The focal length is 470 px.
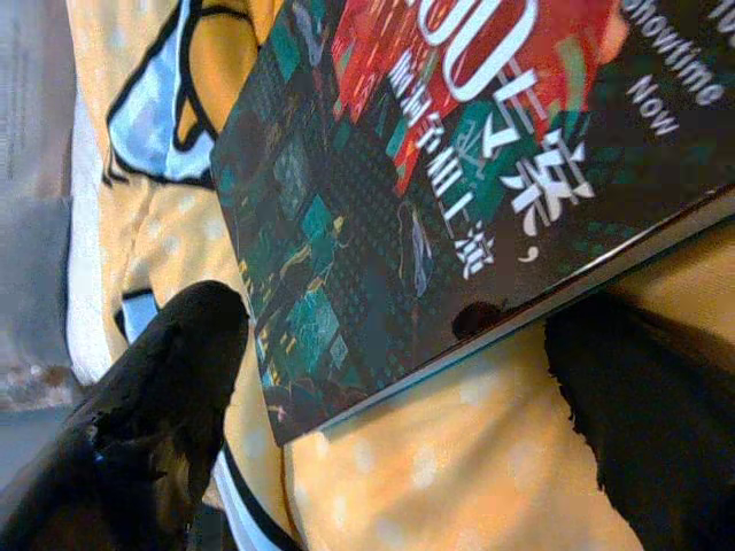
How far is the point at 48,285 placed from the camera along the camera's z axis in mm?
1001

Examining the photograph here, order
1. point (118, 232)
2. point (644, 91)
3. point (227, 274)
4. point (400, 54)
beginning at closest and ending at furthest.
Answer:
point (644, 91) → point (400, 54) → point (227, 274) → point (118, 232)

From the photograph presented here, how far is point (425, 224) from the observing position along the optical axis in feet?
0.327

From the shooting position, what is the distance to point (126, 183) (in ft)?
0.835

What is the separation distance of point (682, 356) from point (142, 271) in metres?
0.235

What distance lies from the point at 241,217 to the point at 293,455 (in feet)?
0.316

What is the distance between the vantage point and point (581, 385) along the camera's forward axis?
0.084 meters

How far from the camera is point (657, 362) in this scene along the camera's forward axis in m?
0.069

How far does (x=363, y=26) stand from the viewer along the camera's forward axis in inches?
4.84

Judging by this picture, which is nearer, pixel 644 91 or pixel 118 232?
pixel 644 91

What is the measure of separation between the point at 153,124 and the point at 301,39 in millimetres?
118

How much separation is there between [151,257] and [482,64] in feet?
0.658

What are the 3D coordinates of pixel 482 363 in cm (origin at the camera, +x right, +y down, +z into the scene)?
(2.7, 2.1, 10.9)

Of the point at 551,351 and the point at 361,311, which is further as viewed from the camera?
the point at 361,311

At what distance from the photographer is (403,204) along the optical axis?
106 mm

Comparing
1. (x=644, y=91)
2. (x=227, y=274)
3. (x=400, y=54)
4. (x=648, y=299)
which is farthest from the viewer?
(x=227, y=274)

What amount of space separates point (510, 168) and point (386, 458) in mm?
88

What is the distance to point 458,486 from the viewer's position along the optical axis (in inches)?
4.45

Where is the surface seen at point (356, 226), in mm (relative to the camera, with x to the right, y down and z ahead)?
(-3, -12, 125)

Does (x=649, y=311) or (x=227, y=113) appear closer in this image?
(x=649, y=311)

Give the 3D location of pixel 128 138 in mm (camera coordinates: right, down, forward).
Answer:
(-123, -70, 242)

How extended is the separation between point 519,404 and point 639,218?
0.182 ft

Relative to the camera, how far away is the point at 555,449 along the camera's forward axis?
0.100 m
